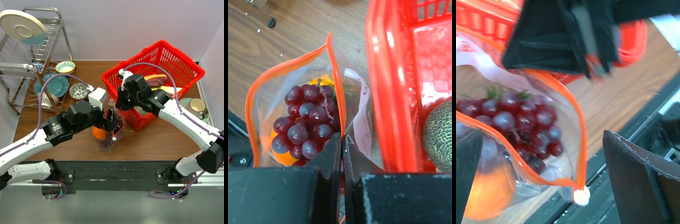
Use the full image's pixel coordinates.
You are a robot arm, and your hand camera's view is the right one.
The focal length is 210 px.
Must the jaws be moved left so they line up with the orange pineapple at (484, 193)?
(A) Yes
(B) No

(A)

